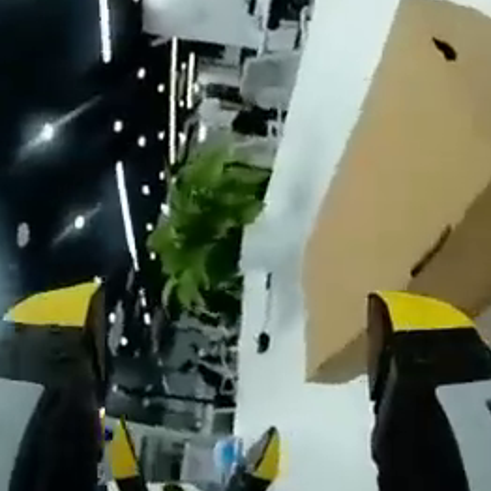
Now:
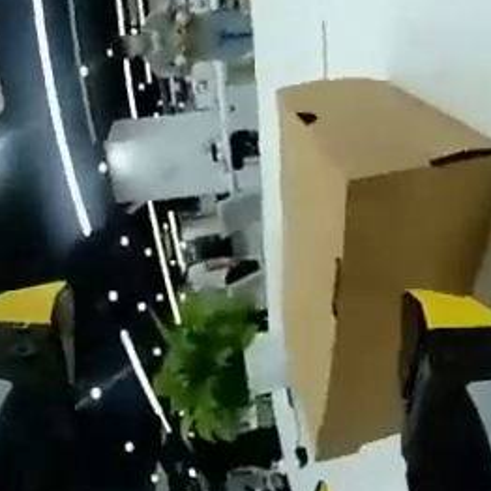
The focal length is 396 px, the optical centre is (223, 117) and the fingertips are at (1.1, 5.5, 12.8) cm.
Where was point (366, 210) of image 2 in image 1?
out of view
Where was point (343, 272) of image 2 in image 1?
[447, 241]
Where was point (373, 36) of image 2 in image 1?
out of view
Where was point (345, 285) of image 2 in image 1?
[442, 252]
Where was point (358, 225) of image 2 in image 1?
[485, 202]
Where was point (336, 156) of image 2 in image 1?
[482, 120]
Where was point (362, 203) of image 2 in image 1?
out of view
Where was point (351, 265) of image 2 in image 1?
[458, 235]
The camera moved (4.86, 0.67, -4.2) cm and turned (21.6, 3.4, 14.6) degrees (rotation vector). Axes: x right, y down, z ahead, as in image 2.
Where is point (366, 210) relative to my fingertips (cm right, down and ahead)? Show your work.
In image 1: out of view, so can't triangulate
Estimated depth ≈ 16.0 cm
Right of the camera ≈ 6.2 cm
Down from the camera ≈ 4.0 cm
From the fingertips = (right, down, depth) - fingertips = (6.2, 4.0, 16.0) - (1.1, 5.5, 12.8) = (5.1, -1.5, 3.2) cm
Between the fingers? no
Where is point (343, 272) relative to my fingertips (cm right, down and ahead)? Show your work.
In image 1: (447, 241)
Lens distortion: too large to triangulate
Estimated depth ≈ 16.9 cm
Right of the camera ≈ 5.6 cm
Down from the camera ≈ 7.3 cm
From the fingertips = (right, down, depth) - fingertips = (5.6, 7.3, 16.9) - (1.1, 5.5, 12.8) = (4.5, 1.8, 4.1) cm
Between the fingers? no
